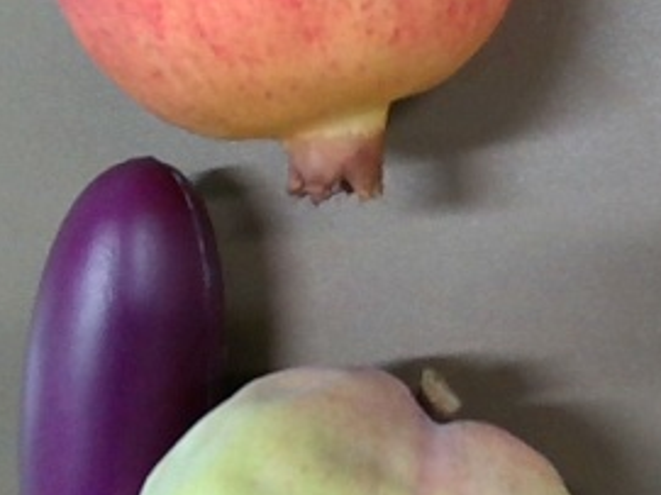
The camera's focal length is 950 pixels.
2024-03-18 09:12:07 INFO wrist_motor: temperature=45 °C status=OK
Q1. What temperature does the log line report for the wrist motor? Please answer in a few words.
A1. 45 °C

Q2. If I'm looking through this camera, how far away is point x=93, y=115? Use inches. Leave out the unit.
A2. 8.6

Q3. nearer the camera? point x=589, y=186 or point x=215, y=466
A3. point x=215, y=466

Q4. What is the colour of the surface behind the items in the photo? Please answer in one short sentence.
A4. The surface is grey.

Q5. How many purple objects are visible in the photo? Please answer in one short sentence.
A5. There is one purple object visible.

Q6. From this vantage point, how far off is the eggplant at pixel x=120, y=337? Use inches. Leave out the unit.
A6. 6.9

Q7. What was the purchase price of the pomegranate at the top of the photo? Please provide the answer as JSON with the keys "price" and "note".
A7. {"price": null, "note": "The price cannot be determined from the photo."}

